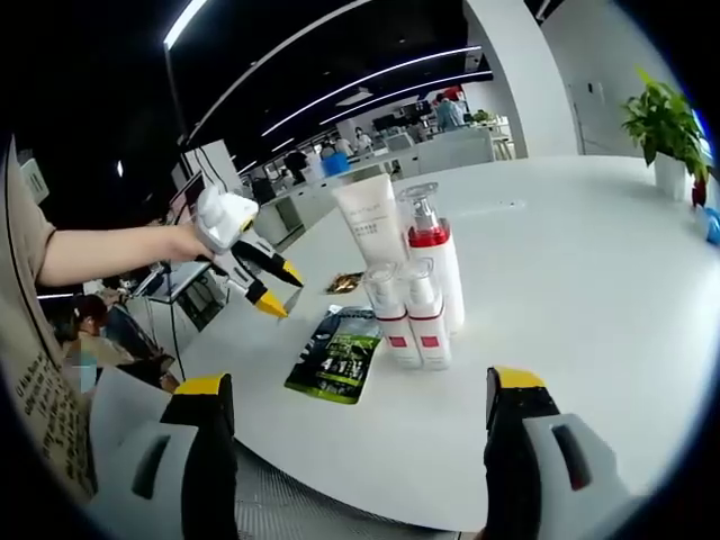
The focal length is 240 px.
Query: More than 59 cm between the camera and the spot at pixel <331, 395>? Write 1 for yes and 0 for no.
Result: 0
